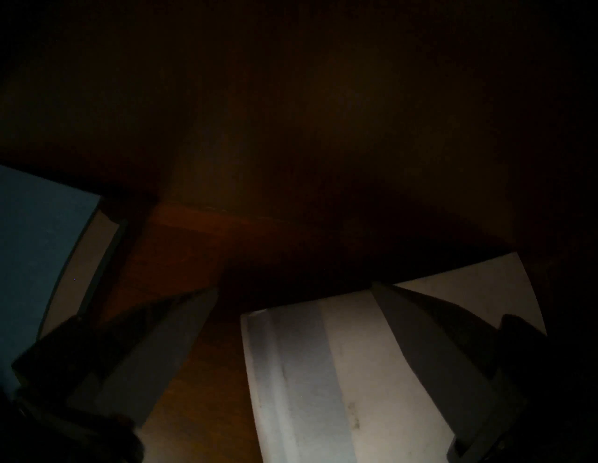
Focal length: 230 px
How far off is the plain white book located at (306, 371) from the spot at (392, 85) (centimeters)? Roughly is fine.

Roughly 12 centimeters.

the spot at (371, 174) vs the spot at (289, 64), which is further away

The spot at (371, 174) is further.

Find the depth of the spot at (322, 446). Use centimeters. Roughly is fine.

The depth is 8 centimeters.

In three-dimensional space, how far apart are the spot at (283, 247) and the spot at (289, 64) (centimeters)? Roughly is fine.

About 10 centimeters apart.

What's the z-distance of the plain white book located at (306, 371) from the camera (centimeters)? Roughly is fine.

Roughly 9 centimeters from the viewpoint.

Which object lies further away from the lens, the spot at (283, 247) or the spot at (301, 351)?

The spot at (283, 247) sits farther back.

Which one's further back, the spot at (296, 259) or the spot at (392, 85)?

The spot at (296, 259) is more distant.

